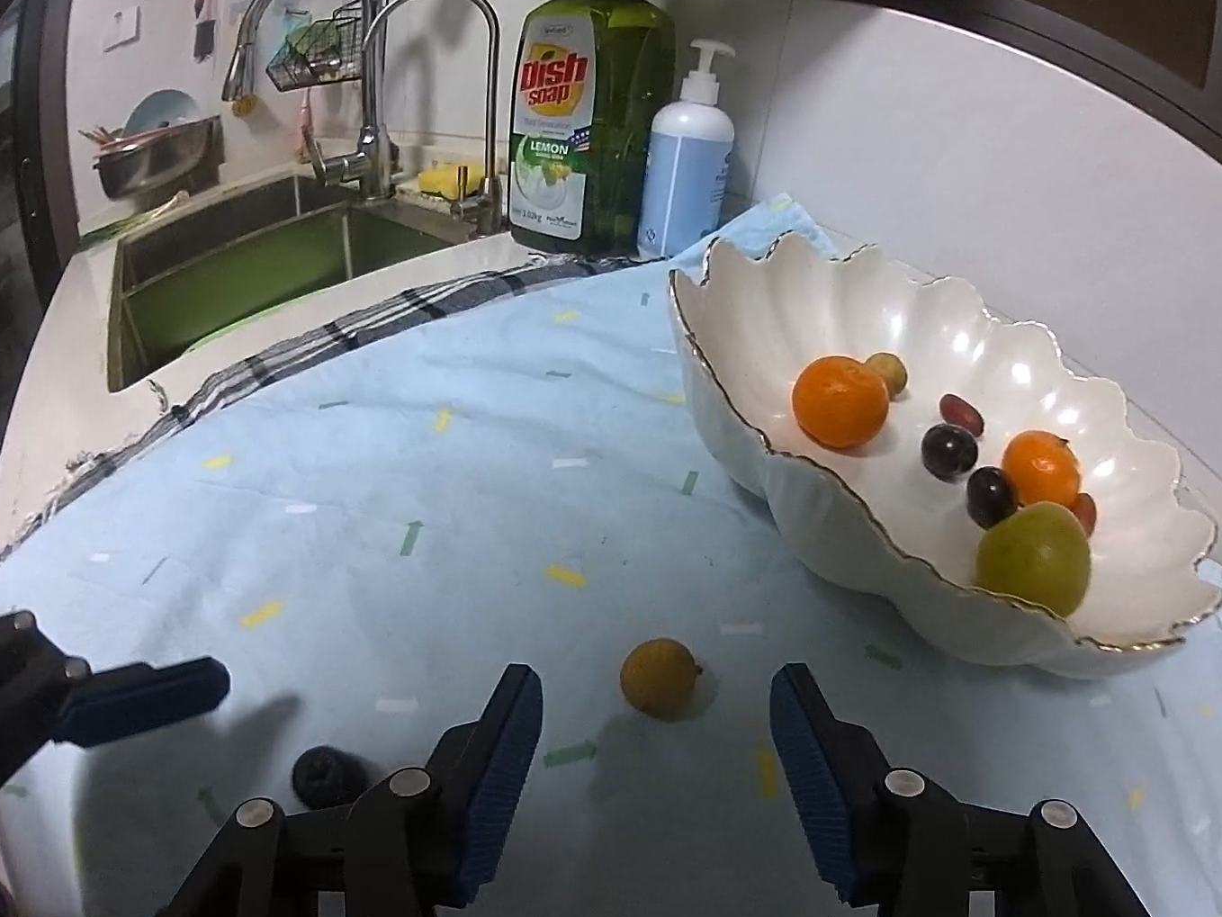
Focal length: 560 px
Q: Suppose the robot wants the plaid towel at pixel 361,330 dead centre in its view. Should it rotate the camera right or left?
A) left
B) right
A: A
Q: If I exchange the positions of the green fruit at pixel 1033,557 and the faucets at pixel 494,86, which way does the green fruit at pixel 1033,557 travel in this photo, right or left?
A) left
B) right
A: A
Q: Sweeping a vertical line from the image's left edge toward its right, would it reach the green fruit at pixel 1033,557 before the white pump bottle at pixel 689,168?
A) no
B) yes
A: A
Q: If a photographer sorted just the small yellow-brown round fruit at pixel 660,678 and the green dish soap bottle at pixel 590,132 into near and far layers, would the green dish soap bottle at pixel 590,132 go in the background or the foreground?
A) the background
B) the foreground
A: A
